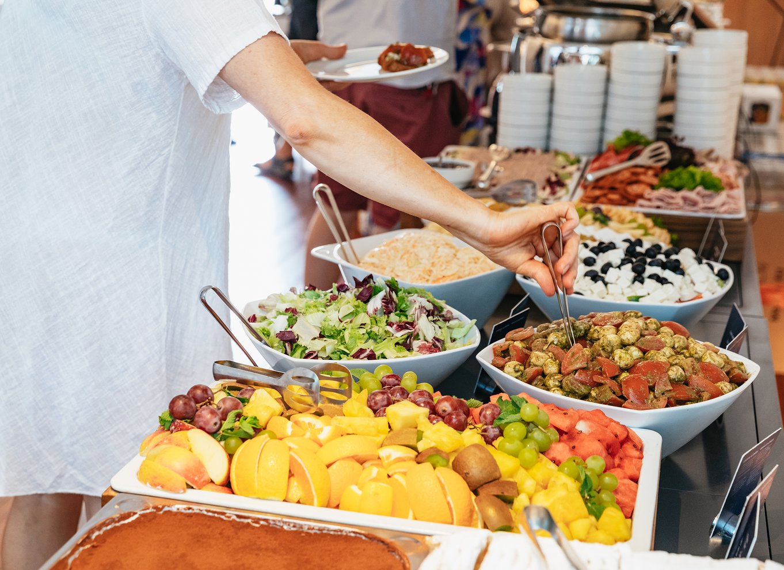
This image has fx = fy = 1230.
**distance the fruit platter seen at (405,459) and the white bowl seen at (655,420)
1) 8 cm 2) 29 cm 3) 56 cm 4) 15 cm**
2

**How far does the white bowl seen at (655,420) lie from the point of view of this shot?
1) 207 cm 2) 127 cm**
2

